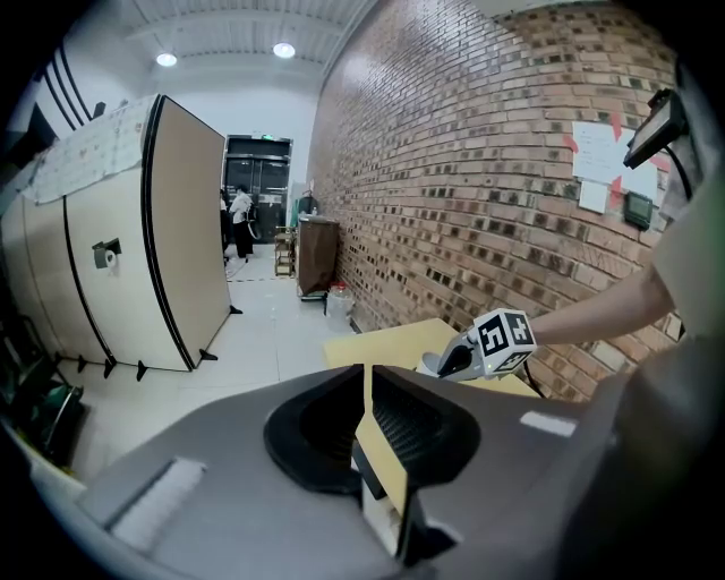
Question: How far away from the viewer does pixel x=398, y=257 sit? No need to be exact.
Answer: Around 112 cm.

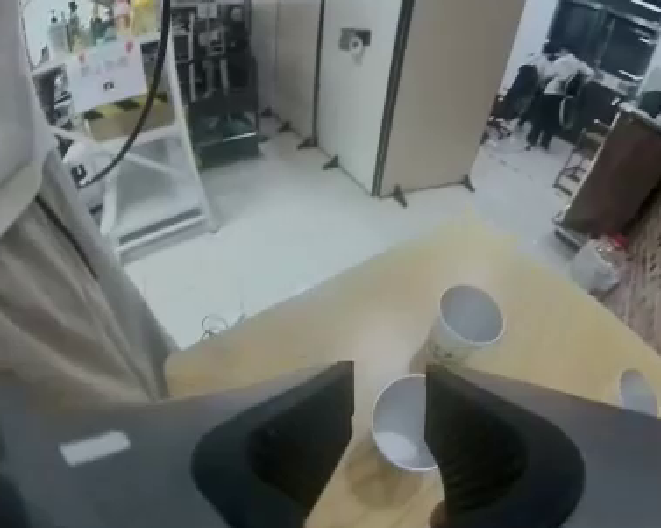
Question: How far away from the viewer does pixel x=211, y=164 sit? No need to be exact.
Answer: Around 203 cm.

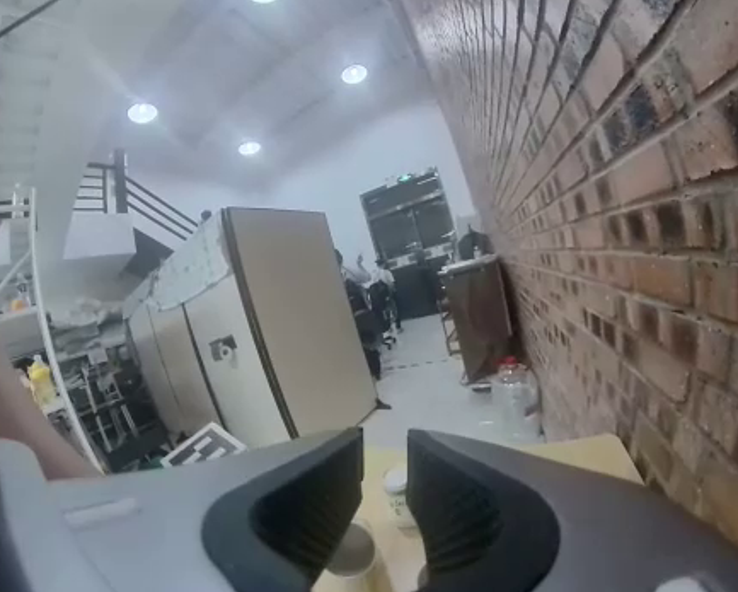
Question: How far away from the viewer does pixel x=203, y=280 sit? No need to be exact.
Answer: Around 167 cm.

